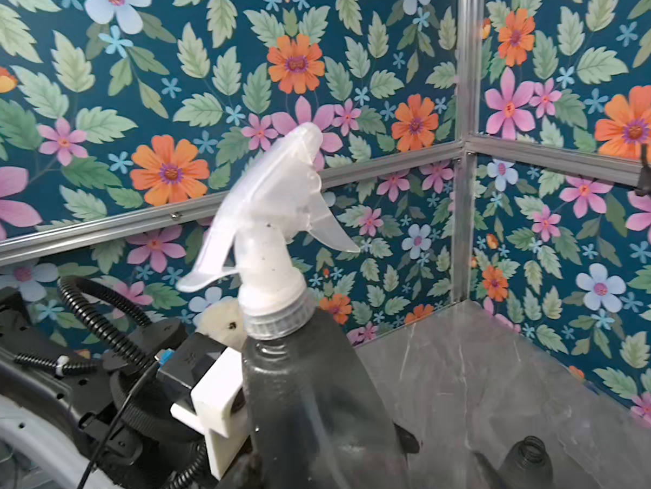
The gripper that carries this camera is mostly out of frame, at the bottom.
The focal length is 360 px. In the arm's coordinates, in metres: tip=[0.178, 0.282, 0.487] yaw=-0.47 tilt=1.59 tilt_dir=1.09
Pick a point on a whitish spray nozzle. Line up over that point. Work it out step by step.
Whitish spray nozzle: at (274, 204)
Where the gripper would land: below the image
Gap right in the image ≈ -0.026 m
Gap up in the image ≈ 0.075 m
Image right, in the arm's axes = (cos(yaw), sin(yaw)) = (cos(-0.47), sin(-0.47)) = (0.892, -0.453)
Image up, in the arm's axes = (-sin(yaw), cos(yaw)) = (0.453, 0.892)
Move = gap right · image right + gap up · image up = -0.026 · (0.892, -0.453) + 0.075 · (0.453, 0.892) = (0.011, 0.079) m
Target = tip + move = (0.178, 0.282) + (0.011, 0.079) = (0.189, 0.361) m
Length of the move = √(0.011² + 0.079²) = 0.080 m
Lined up to begin with (within 0.02 m)? 0.080 ≥ 0.02, so no
